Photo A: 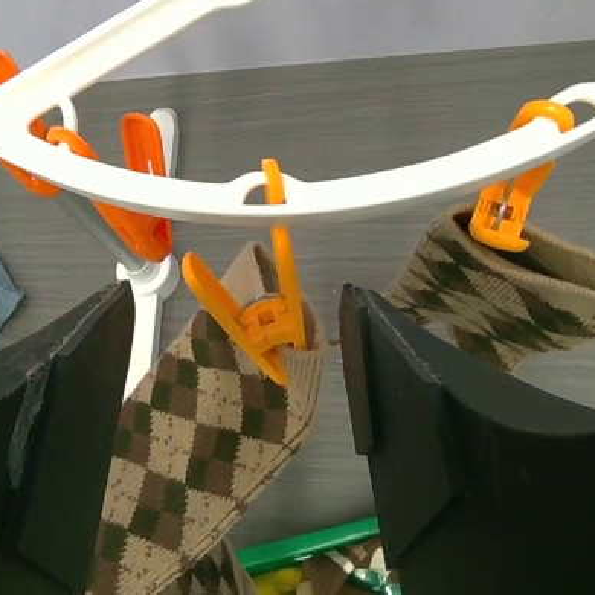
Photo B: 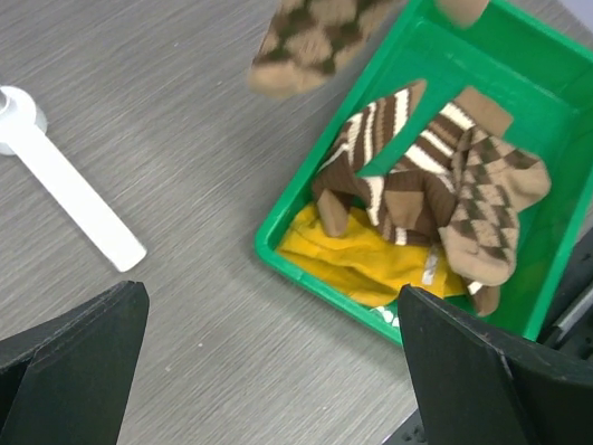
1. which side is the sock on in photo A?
left
